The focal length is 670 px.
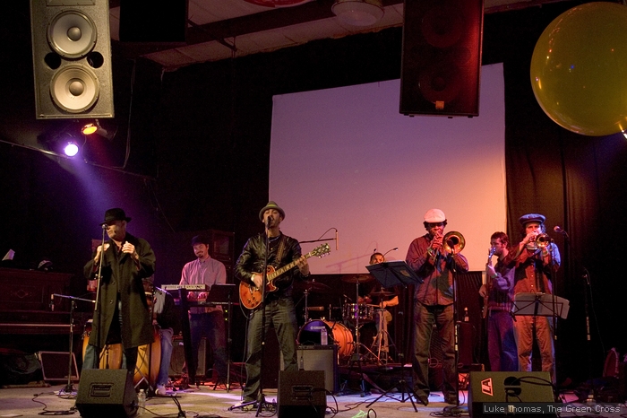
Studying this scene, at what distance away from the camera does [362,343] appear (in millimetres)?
10039

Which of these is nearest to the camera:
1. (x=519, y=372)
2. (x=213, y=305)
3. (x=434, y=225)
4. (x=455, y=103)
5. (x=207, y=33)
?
(x=519, y=372)

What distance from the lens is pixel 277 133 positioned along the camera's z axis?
12.1 meters

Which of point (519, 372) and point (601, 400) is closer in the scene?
point (519, 372)

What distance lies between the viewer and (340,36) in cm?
1189

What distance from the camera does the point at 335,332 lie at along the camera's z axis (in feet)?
30.3

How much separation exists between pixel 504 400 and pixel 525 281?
3.23 meters

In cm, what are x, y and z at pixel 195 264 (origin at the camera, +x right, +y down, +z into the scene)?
(-192, 90, 1089)

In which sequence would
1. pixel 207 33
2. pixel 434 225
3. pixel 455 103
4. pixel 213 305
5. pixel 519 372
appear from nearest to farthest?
pixel 519 372 → pixel 455 103 → pixel 434 225 → pixel 213 305 → pixel 207 33

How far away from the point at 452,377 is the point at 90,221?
6.95 m

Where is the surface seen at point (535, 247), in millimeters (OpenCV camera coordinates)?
(2572, 442, 7762)

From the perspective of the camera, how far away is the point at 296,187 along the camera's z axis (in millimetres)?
11758

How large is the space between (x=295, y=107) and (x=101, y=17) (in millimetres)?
6370

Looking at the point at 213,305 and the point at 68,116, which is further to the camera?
the point at 213,305

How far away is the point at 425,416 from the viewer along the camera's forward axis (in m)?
6.25

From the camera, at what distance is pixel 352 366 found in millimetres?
9227

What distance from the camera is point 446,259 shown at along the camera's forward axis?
7336 mm

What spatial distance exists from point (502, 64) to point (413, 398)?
17.2 ft

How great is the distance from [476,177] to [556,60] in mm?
5562

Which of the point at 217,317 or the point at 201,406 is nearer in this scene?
the point at 201,406

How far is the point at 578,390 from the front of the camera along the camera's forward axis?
26.3 ft

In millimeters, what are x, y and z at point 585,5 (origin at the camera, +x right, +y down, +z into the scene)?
(1897, -1415, 4668)

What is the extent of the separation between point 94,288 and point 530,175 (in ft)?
21.2
